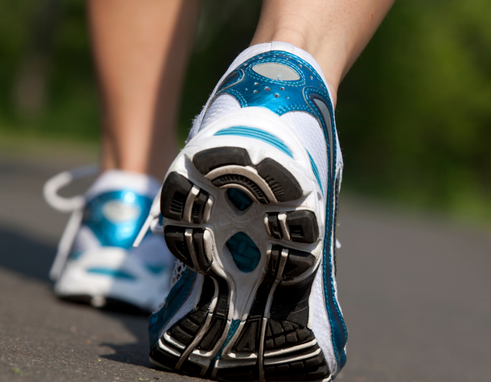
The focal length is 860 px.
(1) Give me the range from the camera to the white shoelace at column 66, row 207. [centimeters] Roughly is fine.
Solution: 70 cm
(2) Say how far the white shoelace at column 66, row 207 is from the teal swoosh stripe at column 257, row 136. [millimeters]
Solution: 358 mm
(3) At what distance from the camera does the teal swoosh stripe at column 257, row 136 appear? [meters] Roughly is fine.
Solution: 0.38 m
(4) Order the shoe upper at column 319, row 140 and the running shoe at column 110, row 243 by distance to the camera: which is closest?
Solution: the shoe upper
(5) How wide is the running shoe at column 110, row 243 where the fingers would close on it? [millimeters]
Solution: 107 mm
